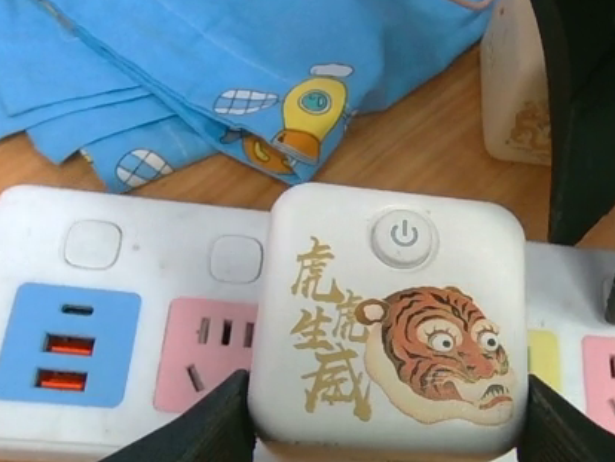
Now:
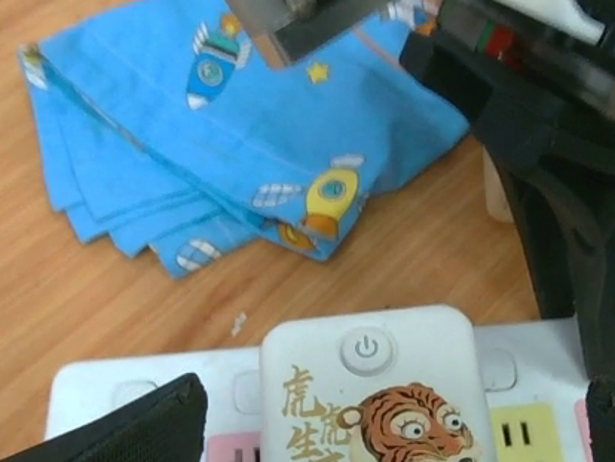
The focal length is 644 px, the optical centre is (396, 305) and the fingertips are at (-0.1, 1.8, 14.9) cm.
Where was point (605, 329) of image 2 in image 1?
out of view
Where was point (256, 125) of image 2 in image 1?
[218, 15]
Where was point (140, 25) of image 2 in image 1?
out of view
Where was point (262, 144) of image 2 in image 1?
[226, 40]
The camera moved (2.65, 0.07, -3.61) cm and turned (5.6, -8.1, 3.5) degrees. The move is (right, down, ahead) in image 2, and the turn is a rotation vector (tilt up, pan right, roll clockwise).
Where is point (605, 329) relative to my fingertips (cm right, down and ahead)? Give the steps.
Match in image 1: out of view, so can't triangulate
Estimated depth ≈ 19.8 cm
Right of the camera = (x - centre x) * depth / focal length = (605 - 396) * 19.8 / 644 = 6.4 cm
Down from the camera = (y - centre y) * depth / focal length = (329 - 305) * 19.8 / 644 = 0.7 cm
From the fingertips = (right, down, depth) - fingertips = (6.4, 0.7, 19.8) - (-0.1, 1.8, 14.9) = (6.5, -1.1, 4.9) cm
If I closed now, would that point be between the fingertips? no
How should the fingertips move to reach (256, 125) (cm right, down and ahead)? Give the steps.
Match in image 1: (218, 15)
Lens distortion: small
Corrected for the turn = (218, 15) rotated by (-5.6, 8.1, -3.5) degrees = (303, 103)
Disparity in x = 303 - 256 = 47 px
Pixels from centre = 303 - 396 = -93 px
Depth = (focal length * move right - pixels from centre * move ahead) / disparity = (644 * 2.65 - (-93) * (-3.61)) / 47 = (1706.6 - 335.73) / 47 = 1370.87 / 47 = 29.2 cm
Right of the camera = (x - centre x) * depth / focal length = (256 - 396) * 29.2 / 644 = -6.3 cm
Down from the camera = (y - centre y) * depth / focal length = (125 - 305) * 29.2 / 644 = -8.2 cm
From the fingertips = (right, down, depth) - fingertips = (-6.3, -8.2, 29.2) - (-0.1, 1.8, 14.9) = (-6.2, -10.0, 14.3) cm
If I closed now, would that point be between the fingertips? no
